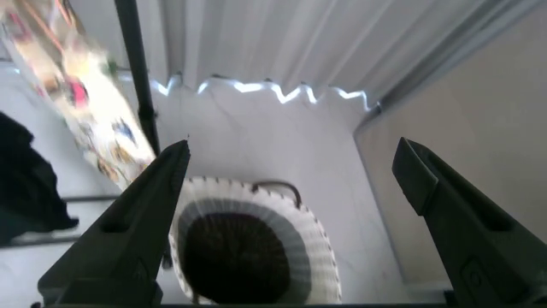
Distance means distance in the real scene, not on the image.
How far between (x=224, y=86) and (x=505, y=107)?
114.8 cm

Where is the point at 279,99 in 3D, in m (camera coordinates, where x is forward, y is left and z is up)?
(1.486, -0.051, 0.294)

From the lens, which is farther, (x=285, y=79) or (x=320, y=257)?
(x=285, y=79)

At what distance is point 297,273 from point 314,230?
215 mm

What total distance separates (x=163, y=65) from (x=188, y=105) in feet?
0.679

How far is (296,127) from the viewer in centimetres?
144.4

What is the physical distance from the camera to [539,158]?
2.704 ft

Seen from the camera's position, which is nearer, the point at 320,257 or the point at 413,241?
the point at 320,257

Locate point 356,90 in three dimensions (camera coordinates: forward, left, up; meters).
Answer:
(1.669, -0.523, 0.388)

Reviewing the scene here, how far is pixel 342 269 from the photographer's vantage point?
1197mm

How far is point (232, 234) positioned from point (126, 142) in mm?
842

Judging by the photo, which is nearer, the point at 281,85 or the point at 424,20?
the point at 424,20

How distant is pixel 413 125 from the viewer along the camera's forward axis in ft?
3.960

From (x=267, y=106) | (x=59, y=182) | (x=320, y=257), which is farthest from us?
(x=267, y=106)

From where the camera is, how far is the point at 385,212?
133.9cm

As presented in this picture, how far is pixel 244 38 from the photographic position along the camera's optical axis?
118.5 centimetres

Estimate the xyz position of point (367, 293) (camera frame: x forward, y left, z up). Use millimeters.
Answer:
(1185, -423, -604)

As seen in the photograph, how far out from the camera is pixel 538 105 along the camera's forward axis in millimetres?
827

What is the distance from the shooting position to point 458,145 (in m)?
1.033

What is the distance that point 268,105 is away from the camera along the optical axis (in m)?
1.448

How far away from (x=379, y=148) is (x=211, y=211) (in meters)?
0.889

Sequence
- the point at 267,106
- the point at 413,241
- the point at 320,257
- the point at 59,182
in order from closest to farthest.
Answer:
the point at 320,257 → the point at 59,182 → the point at 413,241 → the point at 267,106

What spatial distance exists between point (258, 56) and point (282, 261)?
0.902 metres
